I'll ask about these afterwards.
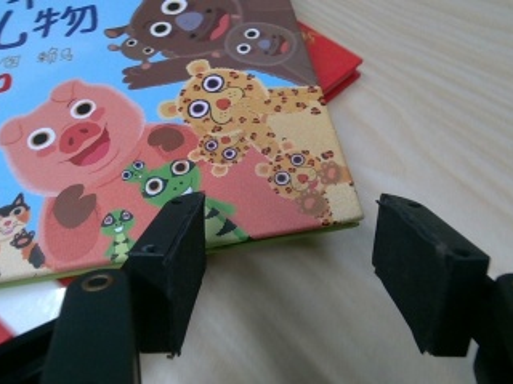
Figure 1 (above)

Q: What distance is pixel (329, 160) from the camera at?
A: 0.122 metres
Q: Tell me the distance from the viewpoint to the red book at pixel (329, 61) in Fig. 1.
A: 0.168 metres
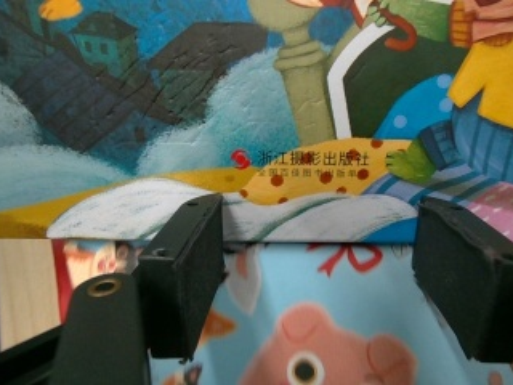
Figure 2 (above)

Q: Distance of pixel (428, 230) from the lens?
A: 0.080 metres
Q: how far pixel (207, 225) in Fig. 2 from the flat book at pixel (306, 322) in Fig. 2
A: 0.043 metres
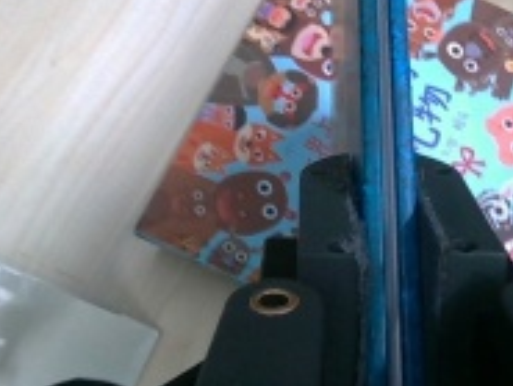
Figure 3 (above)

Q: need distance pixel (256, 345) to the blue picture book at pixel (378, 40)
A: 0.057 metres
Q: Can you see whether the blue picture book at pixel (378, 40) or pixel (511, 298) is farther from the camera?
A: The blue picture book at pixel (378, 40)
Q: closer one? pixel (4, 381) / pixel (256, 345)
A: Pixel (256, 345)
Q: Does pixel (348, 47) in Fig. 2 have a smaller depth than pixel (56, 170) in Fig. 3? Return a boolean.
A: True
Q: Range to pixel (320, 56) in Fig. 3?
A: 0.415 metres
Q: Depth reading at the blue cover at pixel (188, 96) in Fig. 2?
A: 0.087 metres
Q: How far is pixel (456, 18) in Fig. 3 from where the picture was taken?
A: 0.428 metres
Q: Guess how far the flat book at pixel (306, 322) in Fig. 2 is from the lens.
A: 0.098 metres
